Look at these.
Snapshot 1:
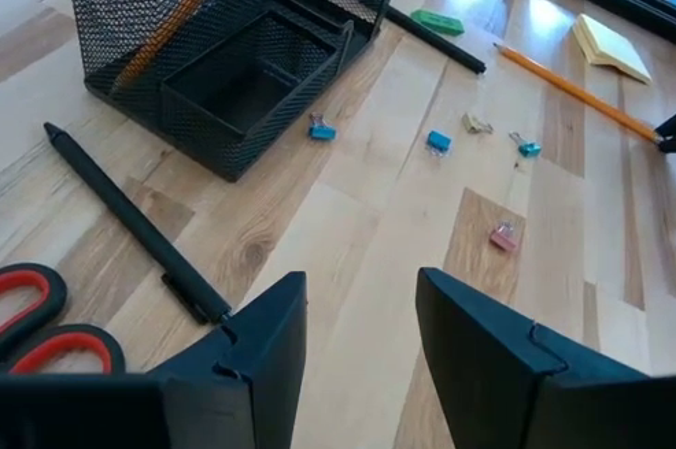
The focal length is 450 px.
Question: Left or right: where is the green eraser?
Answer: Right.

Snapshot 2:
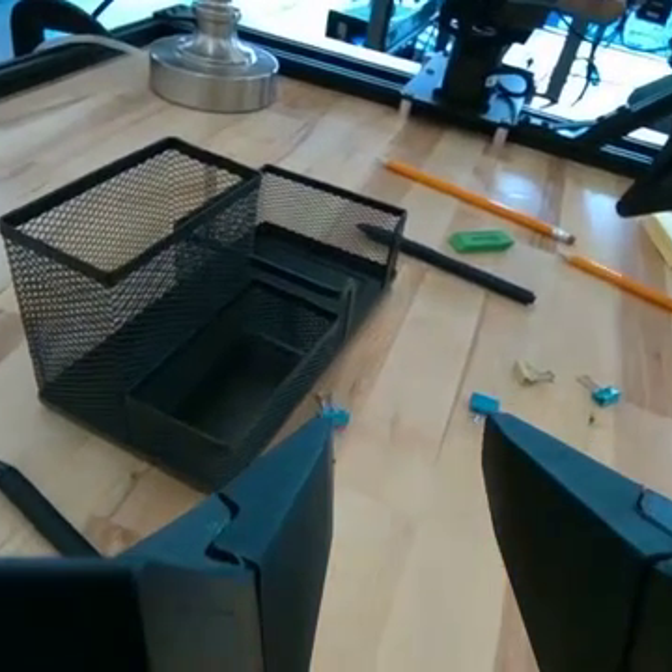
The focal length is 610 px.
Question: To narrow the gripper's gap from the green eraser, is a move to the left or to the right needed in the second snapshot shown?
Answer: Right.

